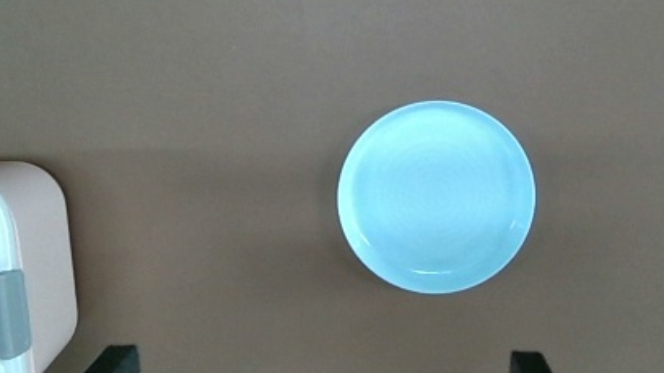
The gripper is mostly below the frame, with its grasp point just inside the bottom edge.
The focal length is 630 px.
Question: If the end effector travels 80 cm straight along where it's pointed, does it stop short of the light blue plate seen at (435,194)? Answer yes or no.
Answer: no

Question: The light blue plate seen at (435,194), left or right of the fingertips, and how much in centimeters? Leave out the unit. Positive means right.
Answer: +7.6

